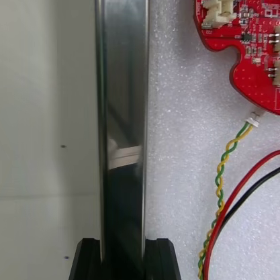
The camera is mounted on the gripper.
Work out how far the circuit board located at (253,4) is from the spot at (279,35). Use a full sentence.
Going straight from the circuit board located at (253,4) to the spot at (279,35) covers 0.021m.
Could you figure out which of the spot at (273,255) and the spot at (80,228) is farther away? Use a full sentence.
Of the spot at (273,255) and the spot at (80,228), the one sitting further away is the spot at (273,255).
From this vantage point, how far off is the circuit board located at (253,4)? Use a full sentence.
The distance from the camera to the circuit board located at (253,4) comes out to 0.122m.
Seen from the camera, which is farther off, the spot at (195,253) or the spot at (272,53)? Use a full sentence.
In terms of distance to the camera, between the spot at (195,253) and the spot at (272,53) the larger belongs to the spot at (195,253).
